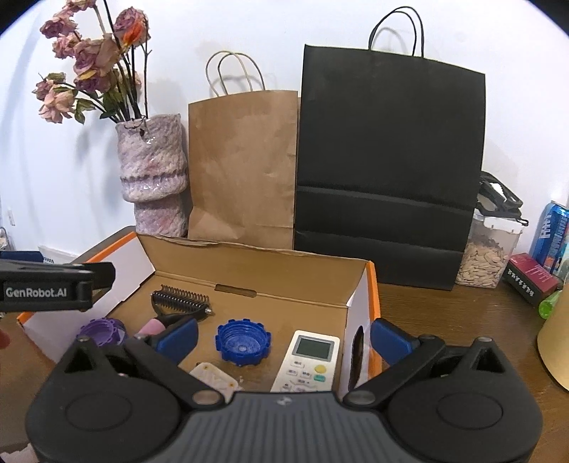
Seen from the camera, which is farther off, the purple lid at (101, 329) or the black paper bag at (388, 171)?
1. the black paper bag
2. the purple lid
1.
Not the length, the width: how wide is the blue lid at (243, 342)?
1. 54 millimeters
2. 117 millimeters
1.
What's the z-distance of the brown paper bag at (245, 167) from the camera?
1. 390 millimeters
2. 881 millimeters
3. 260 millimeters
4. 586 millimeters
1.
How much distance lies between the black paper bag at (388, 171) and the seed jar at (487, 249), point to point?
1. 135 millimeters
2. 203 millimeters
2.
